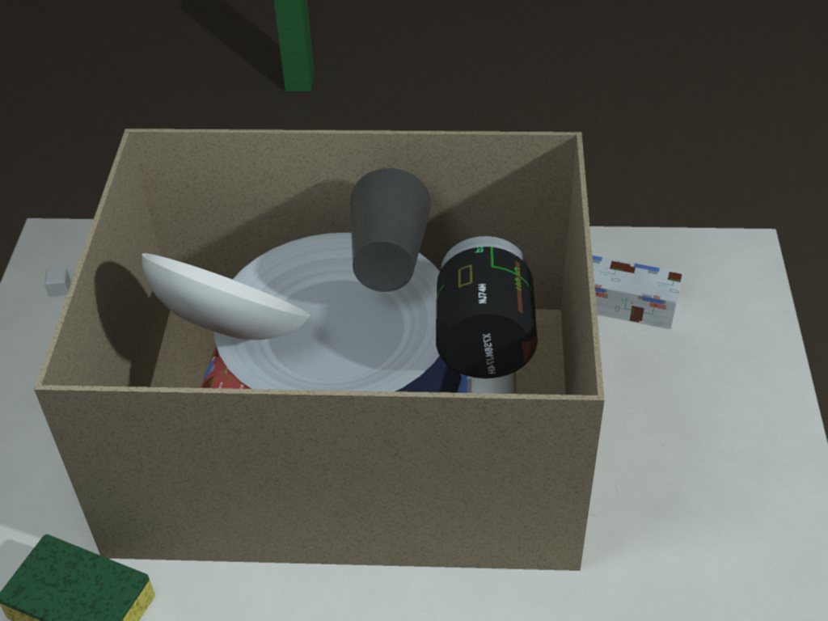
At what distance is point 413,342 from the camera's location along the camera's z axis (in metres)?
0.985

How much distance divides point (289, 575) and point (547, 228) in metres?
0.392

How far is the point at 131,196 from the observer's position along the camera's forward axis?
41.10 inches

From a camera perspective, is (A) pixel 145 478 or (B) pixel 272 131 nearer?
(A) pixel 145 478

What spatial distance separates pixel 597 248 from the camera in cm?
123.5

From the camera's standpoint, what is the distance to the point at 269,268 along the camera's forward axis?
1044 mm

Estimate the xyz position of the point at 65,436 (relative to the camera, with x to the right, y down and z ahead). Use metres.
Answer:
(-0.257, 0.093, 0.868)

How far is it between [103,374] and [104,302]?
60 mm

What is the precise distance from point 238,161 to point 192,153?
0.042 m

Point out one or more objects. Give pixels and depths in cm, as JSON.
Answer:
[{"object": "plate", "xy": [339, 324], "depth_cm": 101.0}, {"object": "jar", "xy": [485, 309], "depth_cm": 89.0}]

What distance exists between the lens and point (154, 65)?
284.5cm

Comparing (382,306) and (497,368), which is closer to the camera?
(497,368)

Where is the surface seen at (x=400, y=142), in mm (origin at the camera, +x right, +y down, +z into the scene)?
(-12, -147, 1029)

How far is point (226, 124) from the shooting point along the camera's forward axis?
2672 millimetres

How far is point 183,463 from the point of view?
34.87 inches

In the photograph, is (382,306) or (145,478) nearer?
(145,478)

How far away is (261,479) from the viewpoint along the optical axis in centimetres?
89.5

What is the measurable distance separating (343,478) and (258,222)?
12.38 inches
